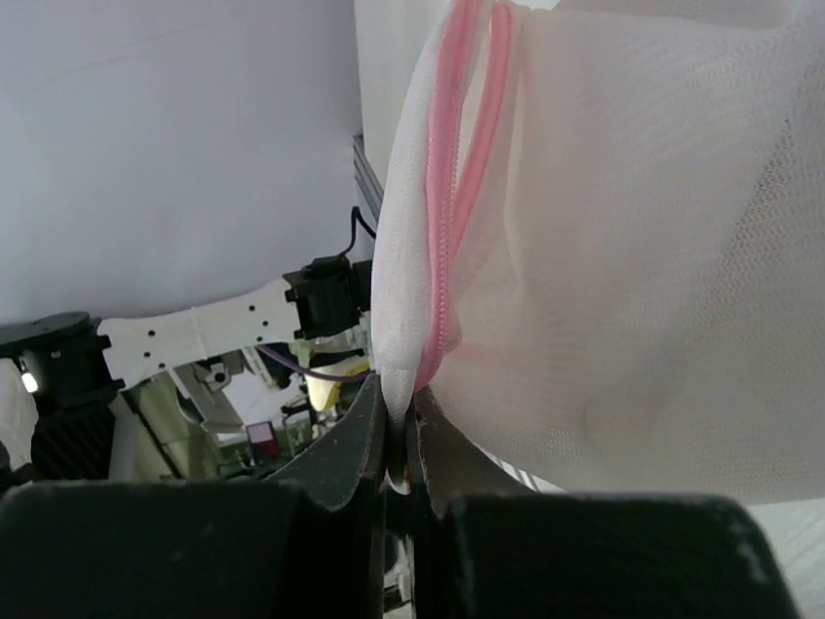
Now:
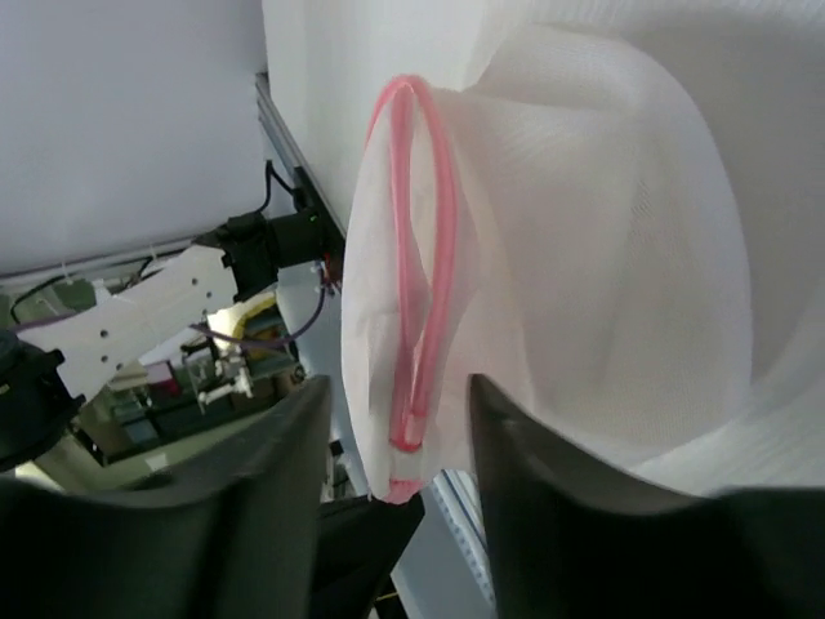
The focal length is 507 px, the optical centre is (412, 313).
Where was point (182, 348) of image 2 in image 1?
[283, 410]
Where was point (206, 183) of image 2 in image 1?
[304, 239]
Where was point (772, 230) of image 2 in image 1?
out of view
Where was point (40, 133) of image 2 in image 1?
[166, 192]
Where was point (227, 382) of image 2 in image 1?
hidden
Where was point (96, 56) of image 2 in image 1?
[216, 124]
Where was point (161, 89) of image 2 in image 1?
[269, 152]
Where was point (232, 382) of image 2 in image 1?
hidden
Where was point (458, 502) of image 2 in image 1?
hidden
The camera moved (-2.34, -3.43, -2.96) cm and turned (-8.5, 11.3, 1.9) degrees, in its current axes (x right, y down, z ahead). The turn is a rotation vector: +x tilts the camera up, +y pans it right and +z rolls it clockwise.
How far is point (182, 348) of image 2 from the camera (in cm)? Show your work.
Same point in image 1: (283, 410)
Lens distortion: small
Without the rotation = (283, 410) rotated by (8.5, -11.3, -1.9) degrees = (175, 344)
Disparity in x = 175 - 182 = -7 px, too small to triangulate
Depth ≈ 320.9 cm
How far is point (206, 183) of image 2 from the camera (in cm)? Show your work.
Same point in image 1: (304, 239)
Lens distortion: small
Without the rotation = (304, 239) rotated by (8.5, -11.3, -1.9) degrees = (183, 158)
Disparity in y = 158 - 183 = -25 px
Pixels from centre = 158 - 313 = -155 px
Depth = (focal length × move down - pixels from centre × move ahead) / disparity = (507 × (-3.43) - (-155) × (-2.96)) / (-25) = (-1739.01 - 458.8) / (-25) = -2197.81 / (-25) = 87.9 cm
